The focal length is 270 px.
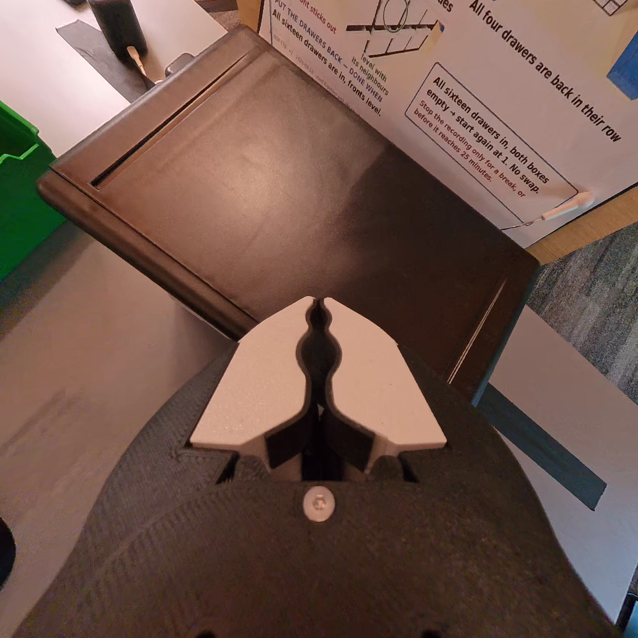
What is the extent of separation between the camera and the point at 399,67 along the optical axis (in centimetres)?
18.6

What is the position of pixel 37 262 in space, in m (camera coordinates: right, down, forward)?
(-0.335, -0.066, 0.317)

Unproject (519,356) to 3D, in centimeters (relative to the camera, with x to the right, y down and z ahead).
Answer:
(30.9, 5.9, 41.4)

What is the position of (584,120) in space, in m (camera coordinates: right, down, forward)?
(0.151, -0.113, 0.153)

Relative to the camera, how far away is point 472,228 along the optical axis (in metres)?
0.18

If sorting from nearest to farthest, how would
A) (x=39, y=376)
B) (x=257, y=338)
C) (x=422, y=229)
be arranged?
(x=257, y=338), (x=422, y=229), (x=39, y=376)

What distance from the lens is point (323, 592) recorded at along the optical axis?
0.131ft

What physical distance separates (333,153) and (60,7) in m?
0.54

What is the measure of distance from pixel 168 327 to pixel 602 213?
0.41m

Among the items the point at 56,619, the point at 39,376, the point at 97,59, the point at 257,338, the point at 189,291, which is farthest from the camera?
the point at 97,59

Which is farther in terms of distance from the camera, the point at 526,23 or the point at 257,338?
the point at 526,23

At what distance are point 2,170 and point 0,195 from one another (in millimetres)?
26

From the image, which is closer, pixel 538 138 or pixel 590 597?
pixel 590 597

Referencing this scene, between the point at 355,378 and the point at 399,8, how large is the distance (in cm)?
23.1

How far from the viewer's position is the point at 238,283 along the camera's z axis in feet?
0.46

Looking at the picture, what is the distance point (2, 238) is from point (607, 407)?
83.1 centimetres

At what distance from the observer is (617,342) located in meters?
1.35

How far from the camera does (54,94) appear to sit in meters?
0.35

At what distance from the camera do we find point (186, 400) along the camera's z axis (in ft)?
0.24

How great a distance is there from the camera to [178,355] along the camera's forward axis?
328 millimetres

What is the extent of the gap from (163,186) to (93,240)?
10.85 inches

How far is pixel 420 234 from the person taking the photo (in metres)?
0.17
